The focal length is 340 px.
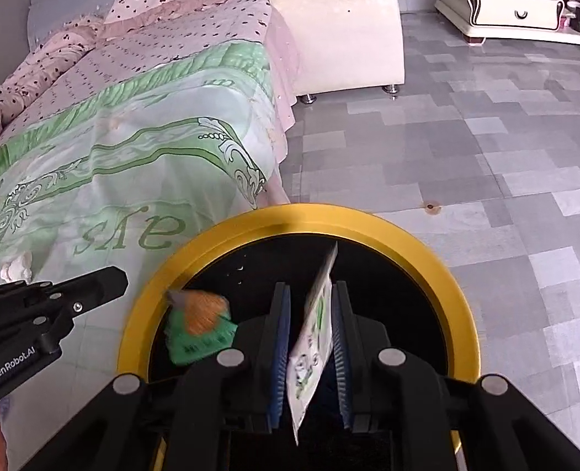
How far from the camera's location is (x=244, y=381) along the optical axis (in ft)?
0.25

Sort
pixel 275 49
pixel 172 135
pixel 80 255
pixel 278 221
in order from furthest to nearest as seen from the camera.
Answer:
pixel 275 49 > pixel 172 135 > pixel 80 255 > pixel 278 221

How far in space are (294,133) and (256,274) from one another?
99.8 cm

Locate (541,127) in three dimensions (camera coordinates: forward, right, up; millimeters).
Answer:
(962, 934, 384)

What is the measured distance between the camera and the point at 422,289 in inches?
9.90

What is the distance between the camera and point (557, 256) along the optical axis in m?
0.68

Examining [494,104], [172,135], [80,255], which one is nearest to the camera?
[80,255]

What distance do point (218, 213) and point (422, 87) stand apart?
1199 millimetres

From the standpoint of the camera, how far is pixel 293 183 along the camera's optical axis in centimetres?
105.6

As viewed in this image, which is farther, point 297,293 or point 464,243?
point 464,243

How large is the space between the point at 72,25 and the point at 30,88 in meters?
0.55

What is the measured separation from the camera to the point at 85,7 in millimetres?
1545

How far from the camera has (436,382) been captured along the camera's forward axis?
2.70 inches

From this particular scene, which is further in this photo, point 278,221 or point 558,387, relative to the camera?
point 558,387

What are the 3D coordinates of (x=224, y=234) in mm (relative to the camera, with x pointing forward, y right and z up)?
(307, -60, 1)

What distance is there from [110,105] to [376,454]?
33.64 inches

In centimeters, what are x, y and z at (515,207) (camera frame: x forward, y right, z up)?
(80.1, 63.3, 6.7)

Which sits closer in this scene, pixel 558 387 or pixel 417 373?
pixel 417 373

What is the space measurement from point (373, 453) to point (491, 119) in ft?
4.02

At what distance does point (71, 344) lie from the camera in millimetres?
291

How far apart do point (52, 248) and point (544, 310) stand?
97.0 cm

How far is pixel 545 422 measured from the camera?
0.05 m

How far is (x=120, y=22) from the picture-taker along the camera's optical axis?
1338 mm
